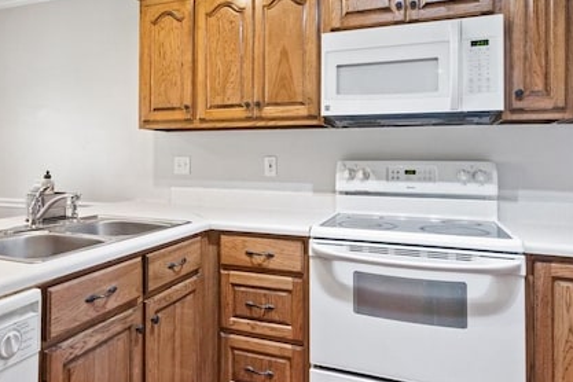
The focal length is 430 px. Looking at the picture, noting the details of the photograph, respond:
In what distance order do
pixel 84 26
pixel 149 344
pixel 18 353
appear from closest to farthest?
pixel 18 353
pixel 149 344
pixel 84 26

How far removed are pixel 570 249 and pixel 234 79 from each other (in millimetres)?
1574

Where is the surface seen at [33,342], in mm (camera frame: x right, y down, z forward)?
(-640, 383, 1071)

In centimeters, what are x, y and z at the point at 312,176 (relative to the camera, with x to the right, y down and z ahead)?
(14, -8, 245)

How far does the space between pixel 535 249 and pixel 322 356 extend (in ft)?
2.95

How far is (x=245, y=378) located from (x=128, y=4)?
237cm

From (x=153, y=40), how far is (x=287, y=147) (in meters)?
0.97

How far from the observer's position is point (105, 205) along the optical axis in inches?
101

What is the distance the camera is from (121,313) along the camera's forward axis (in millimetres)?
1437

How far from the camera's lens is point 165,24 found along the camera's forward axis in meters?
2.28

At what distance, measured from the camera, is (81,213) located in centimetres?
220

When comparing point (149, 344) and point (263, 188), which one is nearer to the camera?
point (149, 344)

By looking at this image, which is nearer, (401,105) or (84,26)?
(401,105)

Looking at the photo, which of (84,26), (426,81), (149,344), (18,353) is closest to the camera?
(18,353)

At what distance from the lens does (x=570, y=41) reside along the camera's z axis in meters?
1.79

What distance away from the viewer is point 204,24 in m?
2.22

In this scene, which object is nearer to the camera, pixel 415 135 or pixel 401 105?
pixel 401 105

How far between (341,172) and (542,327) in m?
1.08

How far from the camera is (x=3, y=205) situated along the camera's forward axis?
10.4 feet

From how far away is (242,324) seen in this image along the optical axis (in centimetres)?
201

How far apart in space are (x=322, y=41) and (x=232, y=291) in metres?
1.23

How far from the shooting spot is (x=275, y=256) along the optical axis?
76.0 inches

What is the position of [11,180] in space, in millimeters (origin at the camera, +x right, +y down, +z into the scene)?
(-2092, -76, 3125)
